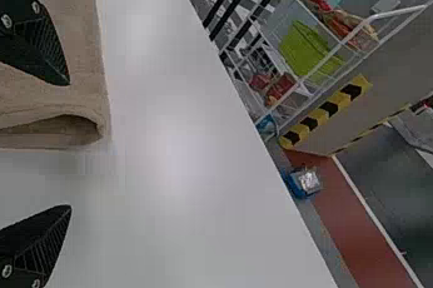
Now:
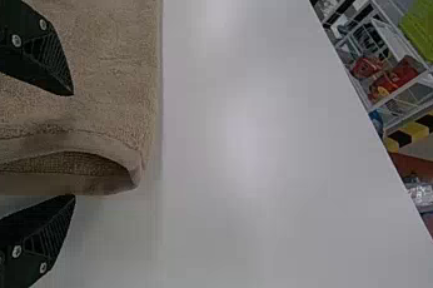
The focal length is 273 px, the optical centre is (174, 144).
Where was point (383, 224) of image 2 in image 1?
[252, 169]
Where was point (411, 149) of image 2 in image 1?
[300, 146]
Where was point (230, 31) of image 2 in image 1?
[150, 51]
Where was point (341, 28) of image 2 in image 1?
[242, 50]
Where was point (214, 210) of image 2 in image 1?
[147, 159]
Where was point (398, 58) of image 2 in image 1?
[281, 73]
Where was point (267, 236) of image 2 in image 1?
[180, 173]
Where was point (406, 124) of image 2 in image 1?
[294, 125]
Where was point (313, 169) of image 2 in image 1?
[208, 138]
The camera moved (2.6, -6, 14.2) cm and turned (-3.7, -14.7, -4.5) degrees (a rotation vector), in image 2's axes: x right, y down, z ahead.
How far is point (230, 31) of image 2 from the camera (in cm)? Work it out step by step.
Match in image 1: (150, 51)
Lens distortion: small
Without the rotation = (150, 51) rotated by (3.7, 14.7, 4.5) degrees = (229, 30)
Parallax in x = 229 - 230 = -1 px, too small to triangulate
Depth ≈ 39.4 cm
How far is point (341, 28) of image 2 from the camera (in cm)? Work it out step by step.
Match in image 1: (242, 50)
Lens distortion: small
Without the rotation = (242, 50) rotated by (3.7, 14.7, 4.5) degrees = (336, 27)
Parallax in x = 336 - 341 = -5 px, too small to triangulate
Depth ≈ 223.8 cm
